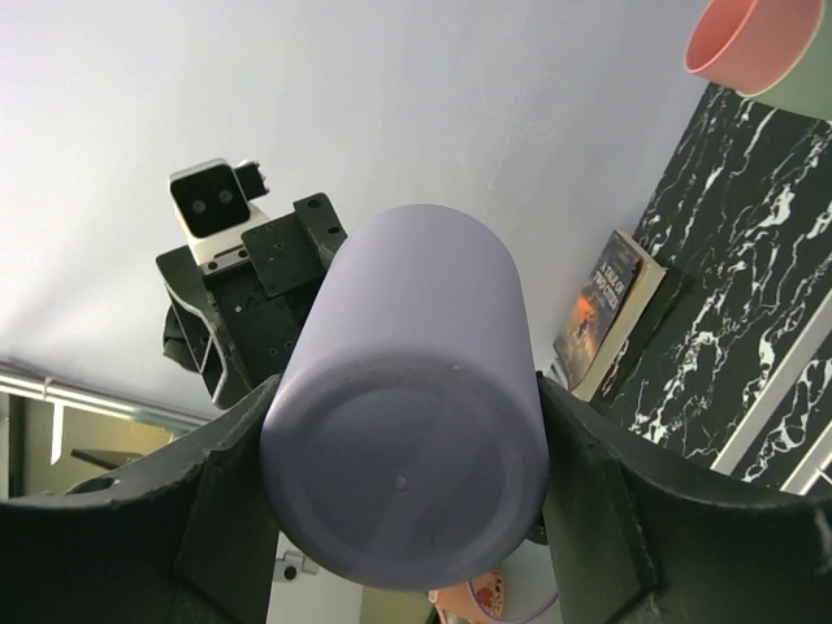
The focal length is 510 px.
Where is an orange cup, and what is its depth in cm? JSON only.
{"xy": [746, 42], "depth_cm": 35.7}
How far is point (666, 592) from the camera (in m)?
0.07
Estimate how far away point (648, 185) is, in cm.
71.5
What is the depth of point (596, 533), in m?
0.09
